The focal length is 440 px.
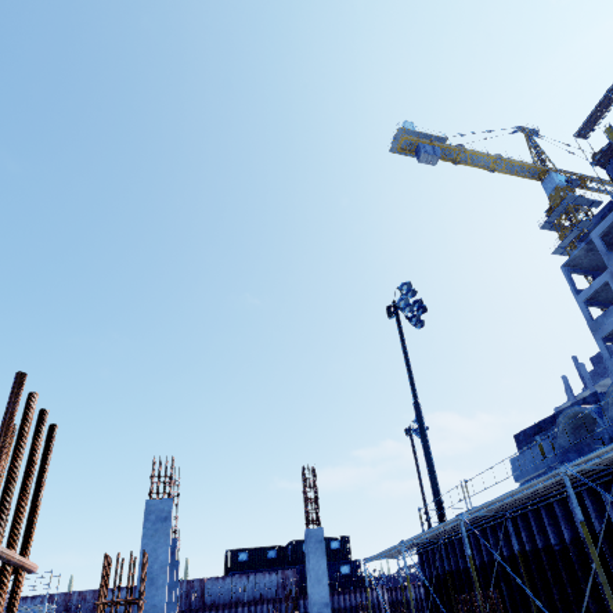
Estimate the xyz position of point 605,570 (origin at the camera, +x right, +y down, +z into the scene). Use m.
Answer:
(6.42, 5.67, 8.25)

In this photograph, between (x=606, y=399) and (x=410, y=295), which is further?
(x=410, y=295)

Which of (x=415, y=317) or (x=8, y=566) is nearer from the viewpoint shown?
(x=8, y=566)

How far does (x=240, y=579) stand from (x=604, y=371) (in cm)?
6147

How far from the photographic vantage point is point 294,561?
40.3 m

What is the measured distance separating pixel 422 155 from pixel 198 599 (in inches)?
2066

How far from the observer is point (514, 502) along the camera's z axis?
1025 cm

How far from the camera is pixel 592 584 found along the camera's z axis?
849 cm

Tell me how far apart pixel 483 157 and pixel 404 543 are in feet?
184

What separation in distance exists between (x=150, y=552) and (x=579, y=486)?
32.6 ft

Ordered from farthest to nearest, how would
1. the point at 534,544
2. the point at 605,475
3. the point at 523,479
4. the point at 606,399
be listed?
the point at 523,479 → the point at 534,544 → the point at 606,399 → the point at 605,475

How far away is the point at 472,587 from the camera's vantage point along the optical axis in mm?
12521

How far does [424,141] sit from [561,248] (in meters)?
21.7

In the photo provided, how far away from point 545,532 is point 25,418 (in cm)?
1218

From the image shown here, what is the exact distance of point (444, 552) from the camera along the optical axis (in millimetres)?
14071

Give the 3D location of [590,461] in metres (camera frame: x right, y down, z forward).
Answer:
(5.11, 2.80, 7.18)

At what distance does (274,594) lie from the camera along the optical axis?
119 feet

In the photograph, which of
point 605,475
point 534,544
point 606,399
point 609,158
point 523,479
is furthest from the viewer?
point 609,158

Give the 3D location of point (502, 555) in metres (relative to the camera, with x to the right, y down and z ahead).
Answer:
(5.66, 7.17, 11.39)

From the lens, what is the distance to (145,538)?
983 centimetres

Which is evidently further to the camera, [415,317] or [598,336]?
[598,336]

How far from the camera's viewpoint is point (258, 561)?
42.0m

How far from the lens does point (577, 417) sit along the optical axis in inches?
384
